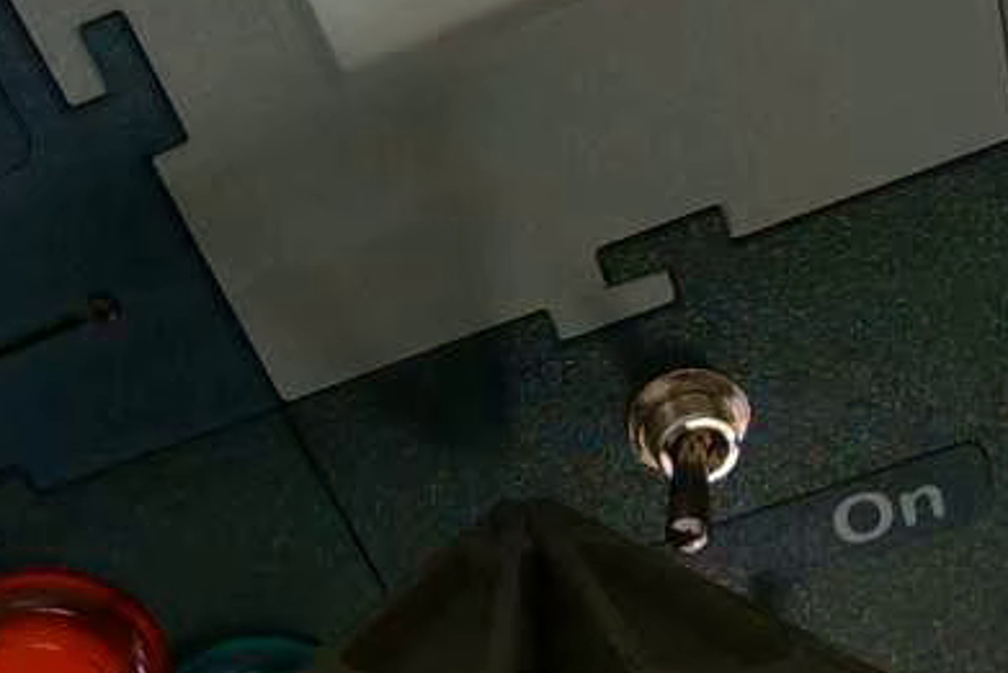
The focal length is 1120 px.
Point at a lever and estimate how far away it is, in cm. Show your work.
Location: (689, 468)
Opposite edges: (630, 437), (731, 471)
Span in the image = √((731 − 630)² + (471 − 437)²) = 107 px
True span ≈ 1.4 cm
Depth = focal length × true span / span in the image = 1120 × 1.4 / 107 = 14.7 cm
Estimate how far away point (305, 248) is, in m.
0.137
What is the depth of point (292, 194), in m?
0.134
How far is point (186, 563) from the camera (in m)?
0.159
